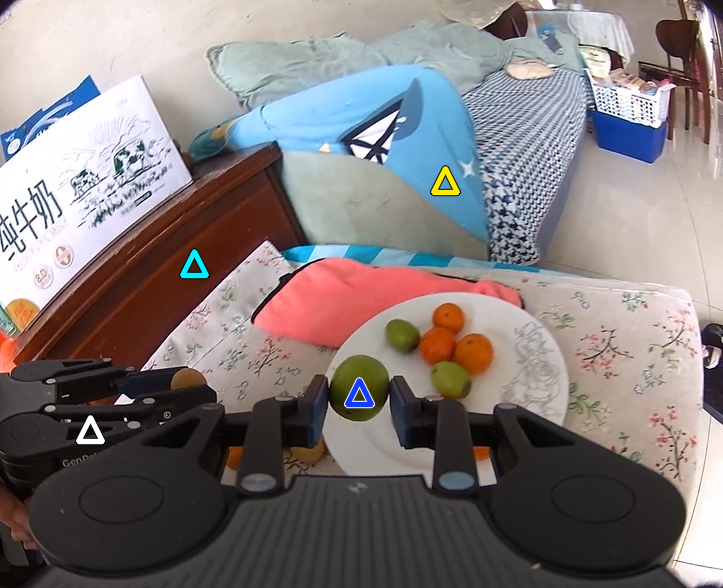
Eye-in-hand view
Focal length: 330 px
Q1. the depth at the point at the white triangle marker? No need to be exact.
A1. Around 12 cm.

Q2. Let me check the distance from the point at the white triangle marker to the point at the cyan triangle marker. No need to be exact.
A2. Around 35 cm.

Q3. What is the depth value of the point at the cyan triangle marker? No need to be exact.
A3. Around 44 cm.

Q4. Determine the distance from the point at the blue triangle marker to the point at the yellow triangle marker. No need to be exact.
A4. Around 30 cm.

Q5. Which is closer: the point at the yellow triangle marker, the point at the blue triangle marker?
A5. The point at the blue triangle marker.

